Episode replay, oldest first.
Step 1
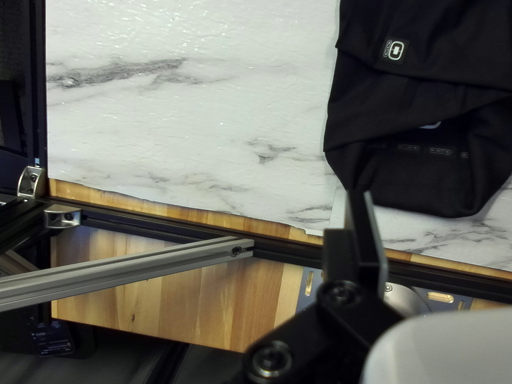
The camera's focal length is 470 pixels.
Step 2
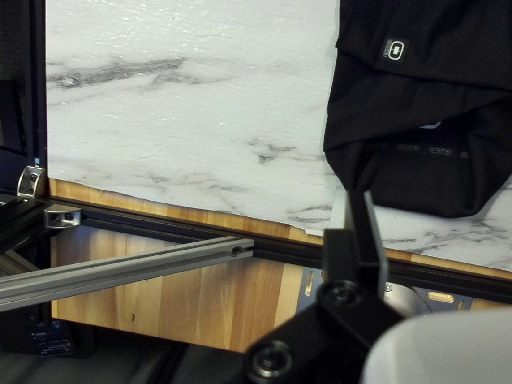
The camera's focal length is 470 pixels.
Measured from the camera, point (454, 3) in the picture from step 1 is 15.1 inches away.
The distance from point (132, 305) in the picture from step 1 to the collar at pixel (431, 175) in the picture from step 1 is 14.6 inches.
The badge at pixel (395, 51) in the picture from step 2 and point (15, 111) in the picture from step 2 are 53.4 inches apart.
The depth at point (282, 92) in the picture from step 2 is 18.1 inches.
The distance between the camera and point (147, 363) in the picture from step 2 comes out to 38.2 inches.
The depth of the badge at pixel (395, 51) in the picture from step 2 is 16.0 inches.
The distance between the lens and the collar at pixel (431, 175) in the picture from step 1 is 17.7 inches.
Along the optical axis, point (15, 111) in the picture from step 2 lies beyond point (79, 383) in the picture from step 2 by 22.1 inches.
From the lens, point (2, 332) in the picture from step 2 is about 36.6 inches away.
